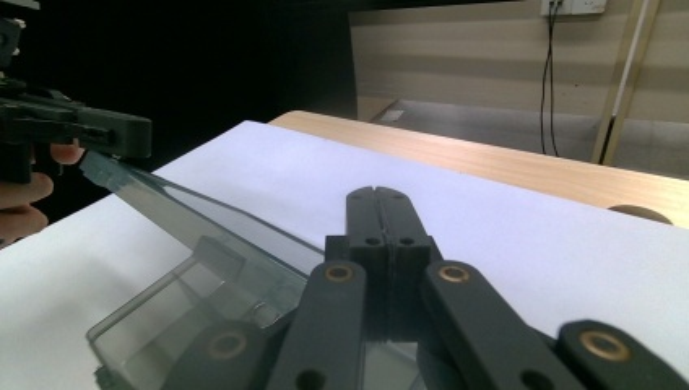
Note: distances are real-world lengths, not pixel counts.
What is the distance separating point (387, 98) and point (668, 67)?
0.999 meters

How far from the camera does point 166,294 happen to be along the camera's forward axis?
0.265m

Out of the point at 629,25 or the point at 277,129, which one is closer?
the point at 277,129

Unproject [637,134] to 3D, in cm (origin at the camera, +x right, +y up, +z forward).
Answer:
(102.8, 21.1, 122.6)

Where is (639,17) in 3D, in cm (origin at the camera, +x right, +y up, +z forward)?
(87.8, 52.7, 104.4)

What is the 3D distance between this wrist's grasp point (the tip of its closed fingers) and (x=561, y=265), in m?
0.213

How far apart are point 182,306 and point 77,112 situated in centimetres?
15.4

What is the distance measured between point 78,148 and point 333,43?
115.7 cm

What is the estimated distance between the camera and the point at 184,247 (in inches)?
13.99

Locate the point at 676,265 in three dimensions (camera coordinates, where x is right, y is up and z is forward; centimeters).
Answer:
(22.7, -4.9, 24.0)

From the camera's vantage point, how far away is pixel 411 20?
1.412m

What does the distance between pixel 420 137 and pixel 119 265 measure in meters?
0.394

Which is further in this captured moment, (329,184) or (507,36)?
(507,36)

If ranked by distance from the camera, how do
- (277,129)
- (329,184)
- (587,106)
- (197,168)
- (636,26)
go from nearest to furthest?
(329,184), (197,168), (277,129), (636,26), (587,106)

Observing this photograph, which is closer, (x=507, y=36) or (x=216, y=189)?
(x=216, y=189)

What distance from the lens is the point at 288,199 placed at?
393 mm

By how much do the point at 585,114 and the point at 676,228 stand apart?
1.220m

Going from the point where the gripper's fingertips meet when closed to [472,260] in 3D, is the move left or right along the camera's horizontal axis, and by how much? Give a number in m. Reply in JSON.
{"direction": "right", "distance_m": 0.092}

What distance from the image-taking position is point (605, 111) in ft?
4.023

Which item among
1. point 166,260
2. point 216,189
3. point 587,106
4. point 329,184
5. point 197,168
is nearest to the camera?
point 166,260

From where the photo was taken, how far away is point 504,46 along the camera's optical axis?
1.276 m

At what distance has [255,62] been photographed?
3.420 ft

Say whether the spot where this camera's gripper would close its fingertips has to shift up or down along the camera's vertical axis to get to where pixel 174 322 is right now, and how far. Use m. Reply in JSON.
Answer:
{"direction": "down", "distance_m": 0.090}

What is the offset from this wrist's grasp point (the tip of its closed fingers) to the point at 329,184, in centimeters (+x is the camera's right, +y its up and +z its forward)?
(-2.6, 1.8, 28.9)

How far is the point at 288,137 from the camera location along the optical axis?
523mm

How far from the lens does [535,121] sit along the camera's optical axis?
1381 mm

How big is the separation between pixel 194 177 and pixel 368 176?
24.3 centimetres
